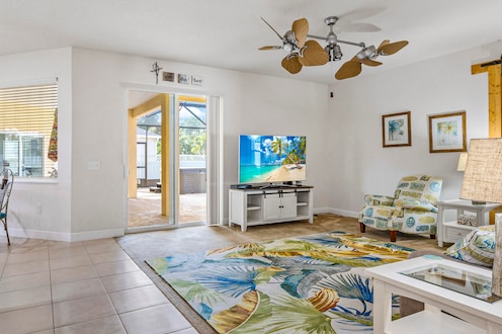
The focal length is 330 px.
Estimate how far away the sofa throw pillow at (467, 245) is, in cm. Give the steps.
Edge pixels: (444, 252), (495, 252)
Real size ≈ 29.4 cm
Apparent size = 495 - 444 = 51 px
Distance = focal length * real size / apparent size = 330 * 29.4 / 51 = 190.2 cm
